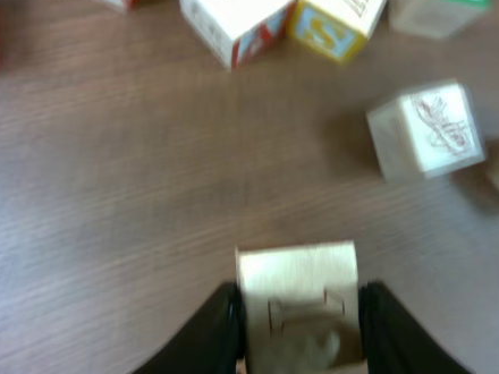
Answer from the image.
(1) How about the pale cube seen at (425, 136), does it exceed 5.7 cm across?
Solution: no
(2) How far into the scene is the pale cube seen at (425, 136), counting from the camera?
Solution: approx. 14.7 cm
